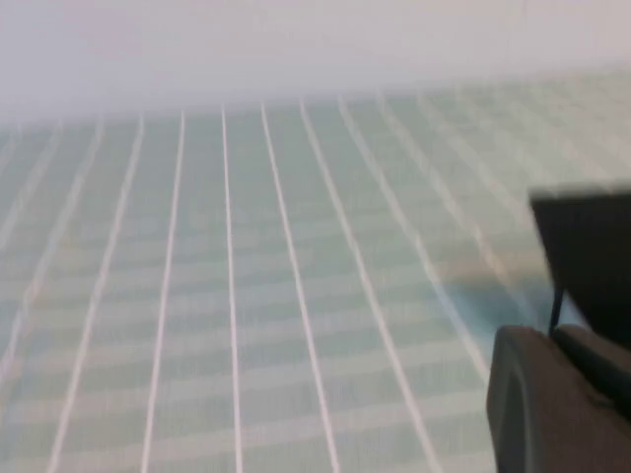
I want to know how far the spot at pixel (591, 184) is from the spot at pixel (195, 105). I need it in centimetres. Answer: 46 centimetres.
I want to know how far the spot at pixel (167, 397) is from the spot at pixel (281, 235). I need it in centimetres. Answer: 18 centimetres.
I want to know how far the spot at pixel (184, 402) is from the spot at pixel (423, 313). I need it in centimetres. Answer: 16 centimetres.
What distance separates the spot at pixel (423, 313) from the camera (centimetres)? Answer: 39 centimetres.
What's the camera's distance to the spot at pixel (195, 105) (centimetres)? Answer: 74 centimetres.
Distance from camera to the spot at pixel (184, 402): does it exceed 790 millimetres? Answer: No.
